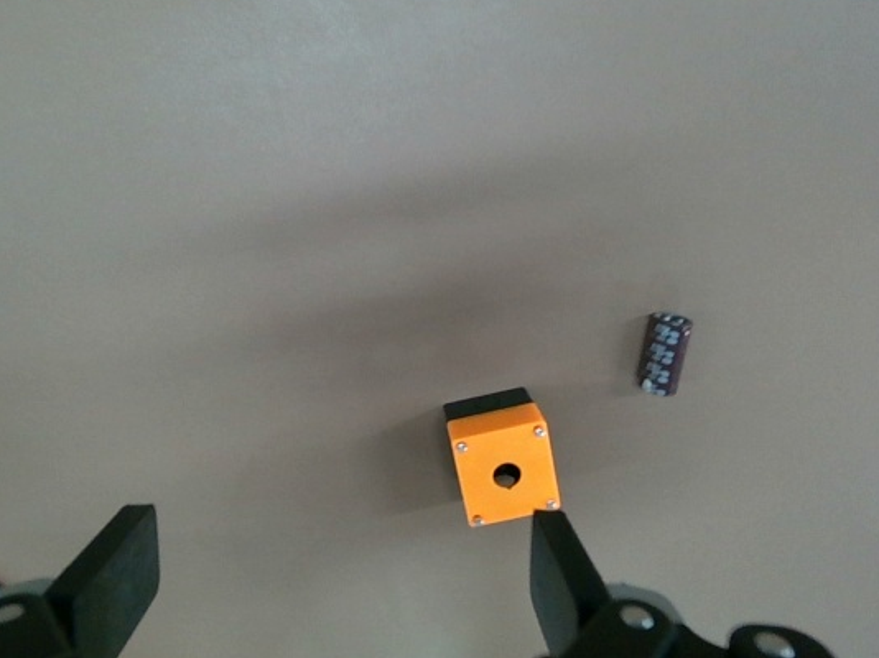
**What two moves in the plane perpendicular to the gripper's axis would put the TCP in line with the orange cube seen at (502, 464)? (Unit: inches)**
4 inches right, 4 inches down.

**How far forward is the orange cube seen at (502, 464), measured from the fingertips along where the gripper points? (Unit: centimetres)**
32 centimetres.

